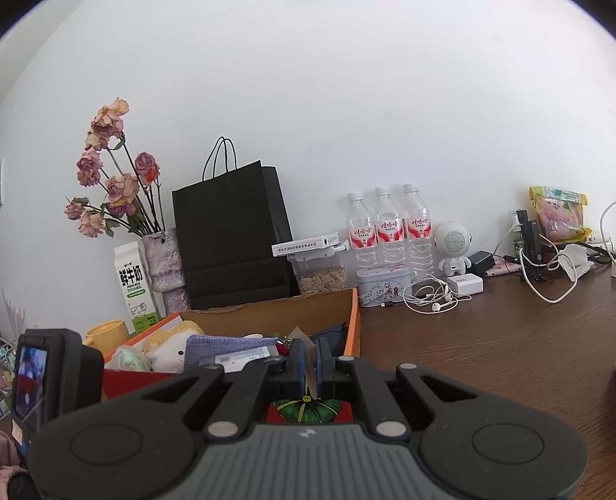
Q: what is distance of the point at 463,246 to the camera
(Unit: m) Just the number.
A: 0.552
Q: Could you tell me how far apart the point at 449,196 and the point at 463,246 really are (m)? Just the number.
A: 0.131
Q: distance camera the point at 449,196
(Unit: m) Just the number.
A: 0.595
